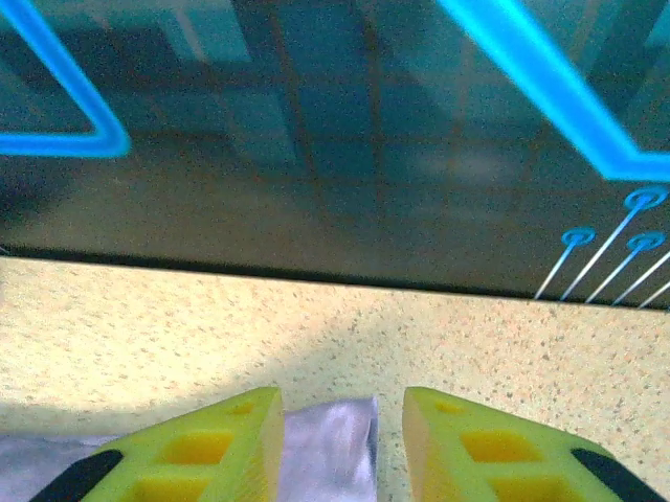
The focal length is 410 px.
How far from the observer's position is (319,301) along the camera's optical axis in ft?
1.101

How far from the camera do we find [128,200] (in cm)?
28.7

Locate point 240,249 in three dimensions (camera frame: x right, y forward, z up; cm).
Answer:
(-7.6, 32.4, 0.5)

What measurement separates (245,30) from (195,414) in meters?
0.146

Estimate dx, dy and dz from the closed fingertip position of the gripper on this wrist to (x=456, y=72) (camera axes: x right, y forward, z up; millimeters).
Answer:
(46, 68, 107)

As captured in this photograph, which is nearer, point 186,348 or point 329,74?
point 329,74

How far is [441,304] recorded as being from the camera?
321 millimetres

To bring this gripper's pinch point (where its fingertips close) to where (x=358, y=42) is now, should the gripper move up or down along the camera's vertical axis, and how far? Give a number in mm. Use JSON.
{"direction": "up", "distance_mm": 117}

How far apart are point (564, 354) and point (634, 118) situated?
18.3cm

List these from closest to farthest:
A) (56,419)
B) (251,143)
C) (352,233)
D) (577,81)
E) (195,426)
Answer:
1. (195,426)
2. (577,81)
3. (251,143)
4. (352,233)
5. (56,419)

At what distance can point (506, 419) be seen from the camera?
7.2cm

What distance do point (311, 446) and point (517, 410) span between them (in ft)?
0.470

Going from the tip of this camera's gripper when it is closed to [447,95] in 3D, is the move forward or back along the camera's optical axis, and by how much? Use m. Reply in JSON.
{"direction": "forward", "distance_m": 0.078}

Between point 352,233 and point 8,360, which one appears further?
point 8,360

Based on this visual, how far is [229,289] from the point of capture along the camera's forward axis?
1.156 feet

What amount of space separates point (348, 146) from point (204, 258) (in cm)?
19.2

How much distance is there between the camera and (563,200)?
0.707 ft

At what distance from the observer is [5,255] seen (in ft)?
1.328

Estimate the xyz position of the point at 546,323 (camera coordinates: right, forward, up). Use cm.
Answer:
(15.7, 30.3, -5.1)

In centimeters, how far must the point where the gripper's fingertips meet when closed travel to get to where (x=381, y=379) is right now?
21.7

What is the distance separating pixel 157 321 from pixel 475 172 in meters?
0.280

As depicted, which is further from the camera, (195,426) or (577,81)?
(577,81)

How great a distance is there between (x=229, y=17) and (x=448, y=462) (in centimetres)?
16.6

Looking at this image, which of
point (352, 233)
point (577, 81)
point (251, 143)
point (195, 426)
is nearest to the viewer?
point (195, 426)

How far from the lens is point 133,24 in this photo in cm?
16.6

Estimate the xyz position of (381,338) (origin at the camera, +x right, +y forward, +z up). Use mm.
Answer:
(34, 315, -64)

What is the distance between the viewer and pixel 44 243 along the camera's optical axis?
1.230 feet
